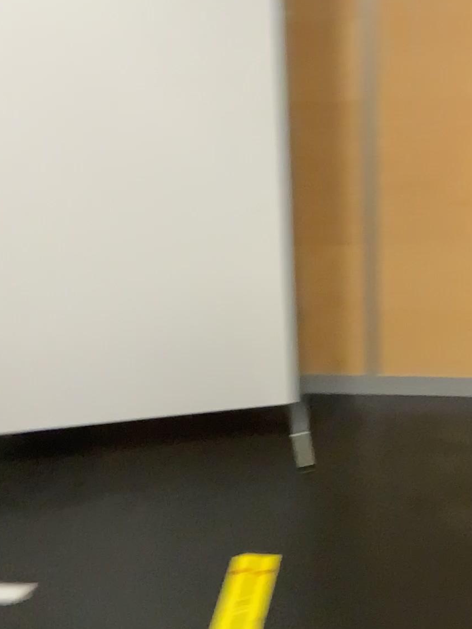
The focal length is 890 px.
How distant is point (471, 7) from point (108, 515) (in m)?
1.89

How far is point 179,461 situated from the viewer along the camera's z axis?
2.88 meters

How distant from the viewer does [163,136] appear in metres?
2.58

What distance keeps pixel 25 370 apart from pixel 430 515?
1.29m

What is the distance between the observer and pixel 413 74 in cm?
281

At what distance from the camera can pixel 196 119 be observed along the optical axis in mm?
2573

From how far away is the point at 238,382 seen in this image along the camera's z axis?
2909 millimetres

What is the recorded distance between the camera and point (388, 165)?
2929mm

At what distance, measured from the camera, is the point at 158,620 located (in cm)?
220

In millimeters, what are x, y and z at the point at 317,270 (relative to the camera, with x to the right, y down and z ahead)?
(282, -154, 3066)

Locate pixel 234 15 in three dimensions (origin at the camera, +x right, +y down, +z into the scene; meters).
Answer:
(-0.01, -0.84, 2.47)

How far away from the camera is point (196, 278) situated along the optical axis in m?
2.75

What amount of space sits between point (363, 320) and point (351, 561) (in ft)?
3.40

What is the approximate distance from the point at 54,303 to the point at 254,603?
1.08 meters

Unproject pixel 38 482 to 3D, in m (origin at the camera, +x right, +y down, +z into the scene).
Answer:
(-0.61, 0.52, 2.82)

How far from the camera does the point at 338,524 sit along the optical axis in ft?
8.23
